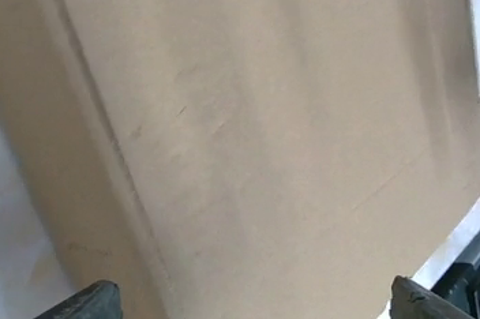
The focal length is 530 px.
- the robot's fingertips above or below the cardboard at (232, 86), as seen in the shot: Below.
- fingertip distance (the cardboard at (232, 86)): 3 in.
